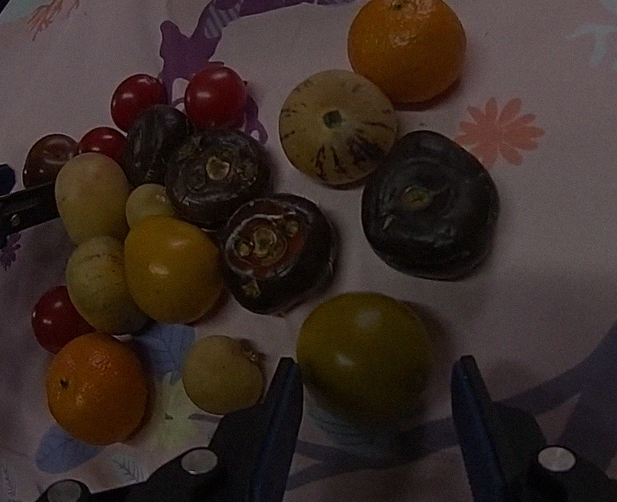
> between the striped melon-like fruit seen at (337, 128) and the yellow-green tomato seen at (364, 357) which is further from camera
The striped melon-like fruit.
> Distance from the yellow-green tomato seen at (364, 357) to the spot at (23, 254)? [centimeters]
23.5 centimetres.
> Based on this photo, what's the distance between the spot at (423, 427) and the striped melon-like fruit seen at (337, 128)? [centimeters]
10.3 centimetres.
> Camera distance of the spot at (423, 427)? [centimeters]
14.0 centimetres.
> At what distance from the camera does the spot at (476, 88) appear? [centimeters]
17.5 centimetres.
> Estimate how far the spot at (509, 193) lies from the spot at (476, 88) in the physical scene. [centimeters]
5.0 centimetres.
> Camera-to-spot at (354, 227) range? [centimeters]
17.3 centimetres.
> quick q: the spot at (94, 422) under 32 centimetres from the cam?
Yes.
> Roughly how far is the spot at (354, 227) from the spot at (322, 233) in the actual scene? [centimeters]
1.9 centimetres.
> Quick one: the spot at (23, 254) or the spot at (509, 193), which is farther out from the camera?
The spot at (23, 254).
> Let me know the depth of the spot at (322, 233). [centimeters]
15.9 centimetres.
